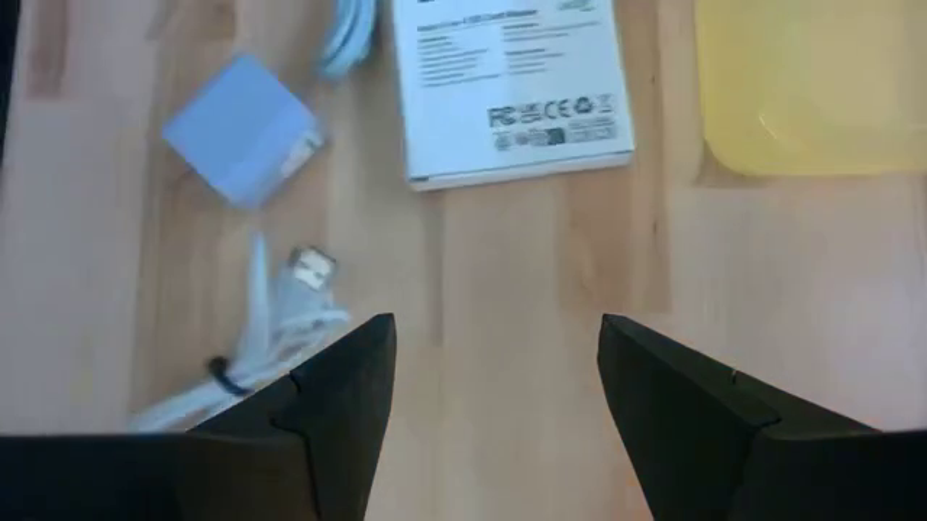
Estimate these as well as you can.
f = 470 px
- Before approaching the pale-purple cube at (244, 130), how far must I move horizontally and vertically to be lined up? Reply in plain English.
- Roughly 9.4 cm to the left and 3.9 cm up.
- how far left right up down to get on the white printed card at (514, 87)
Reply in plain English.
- Translate 0.8 cm to the right and 5.4 cm up.
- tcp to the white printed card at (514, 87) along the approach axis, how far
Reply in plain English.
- 9.1 cm ahead.
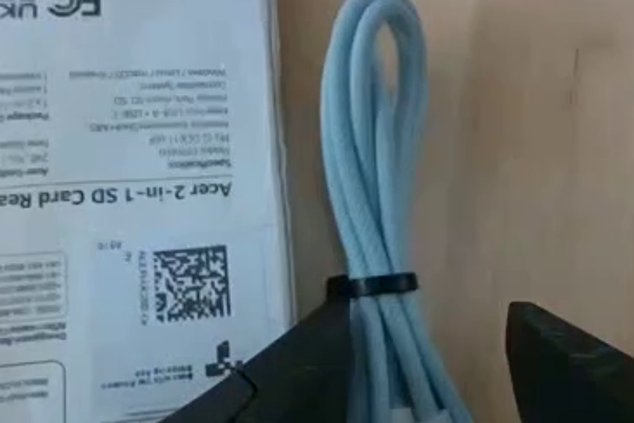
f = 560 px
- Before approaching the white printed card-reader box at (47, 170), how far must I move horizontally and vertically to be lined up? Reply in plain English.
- Roughly 7.0 cm to the left and 3.1 cm up.
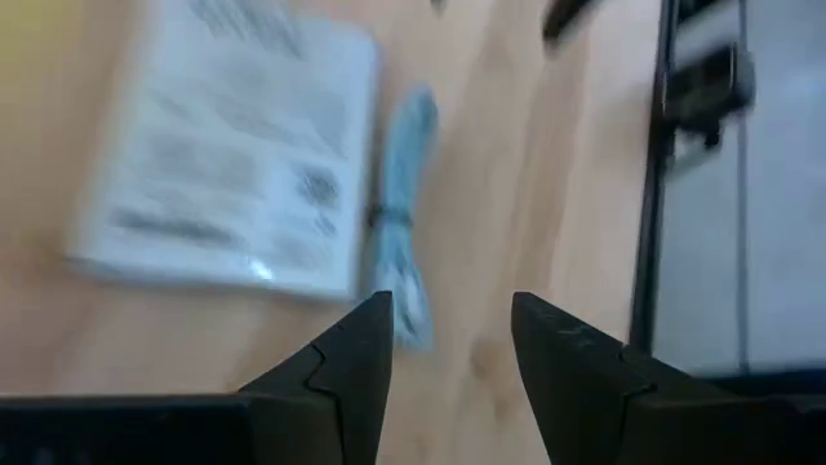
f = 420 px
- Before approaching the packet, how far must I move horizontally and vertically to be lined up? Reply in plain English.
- Roughly 7.5 cm to the left and 3.6 cm up.
